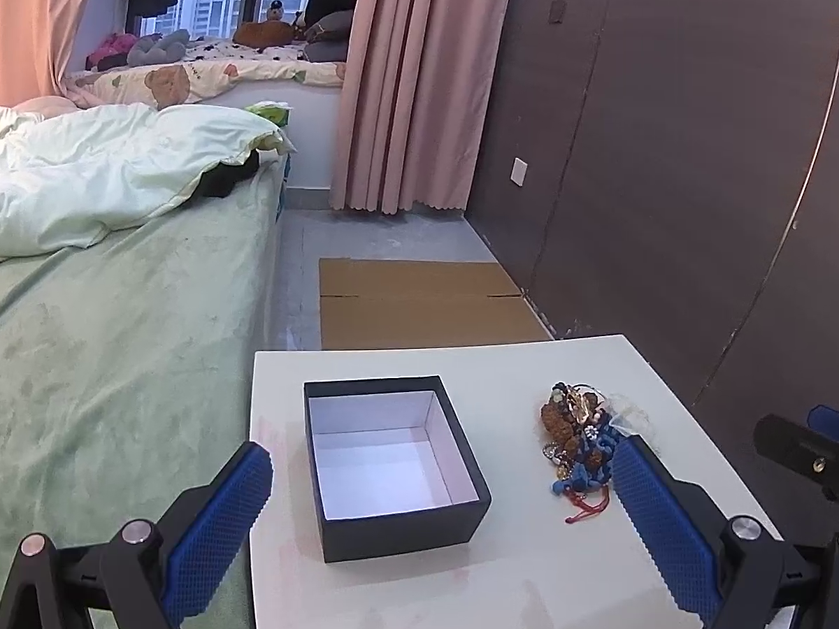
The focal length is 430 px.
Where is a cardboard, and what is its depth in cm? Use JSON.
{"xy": [374, 303], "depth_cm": 130.2}
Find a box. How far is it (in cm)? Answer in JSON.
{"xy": [393, 467], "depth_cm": 32.0}
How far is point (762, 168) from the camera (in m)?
0.597
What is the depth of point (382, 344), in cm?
115.4
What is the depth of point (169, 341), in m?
0.378
